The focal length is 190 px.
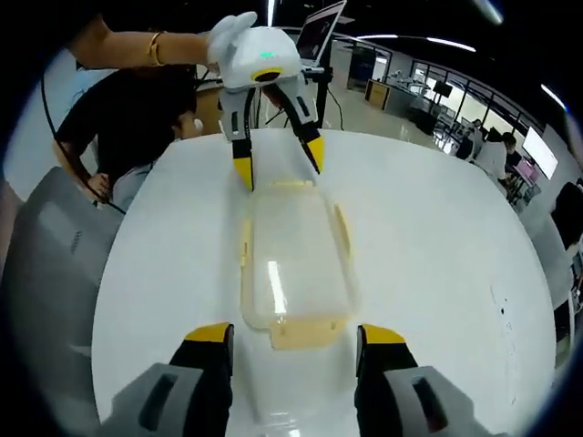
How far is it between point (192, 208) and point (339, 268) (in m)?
0.202

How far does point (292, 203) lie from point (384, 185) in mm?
168

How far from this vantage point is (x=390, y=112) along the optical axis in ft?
10.807

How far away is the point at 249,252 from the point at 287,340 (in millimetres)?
97

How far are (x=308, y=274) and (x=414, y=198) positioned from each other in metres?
0.237

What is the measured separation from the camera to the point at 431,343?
13.7cm

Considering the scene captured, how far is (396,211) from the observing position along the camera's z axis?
0.253m

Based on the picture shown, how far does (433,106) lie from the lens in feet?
9.209

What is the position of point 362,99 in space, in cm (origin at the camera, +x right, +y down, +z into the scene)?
(184.9, -360.6, 397.6)

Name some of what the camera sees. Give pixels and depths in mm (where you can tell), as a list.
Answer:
- stand (322, 95): 545 mm
- counter (437, 264): 199 mm
- grey chair (46, 264)

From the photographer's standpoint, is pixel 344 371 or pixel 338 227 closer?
pixel 344 371

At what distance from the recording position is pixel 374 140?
1.364 ft

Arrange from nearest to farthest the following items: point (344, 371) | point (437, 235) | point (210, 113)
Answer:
1. point (344, 371)
2. point (437, 235)
3. point (210, 113)

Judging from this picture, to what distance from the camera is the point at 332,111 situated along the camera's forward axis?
283.5 cm

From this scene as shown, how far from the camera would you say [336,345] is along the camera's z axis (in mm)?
144

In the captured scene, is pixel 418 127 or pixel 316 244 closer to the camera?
pixel 316 244

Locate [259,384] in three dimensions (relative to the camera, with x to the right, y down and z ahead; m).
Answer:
(-0.028, 0.123, 0.119)

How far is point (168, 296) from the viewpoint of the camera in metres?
0.158
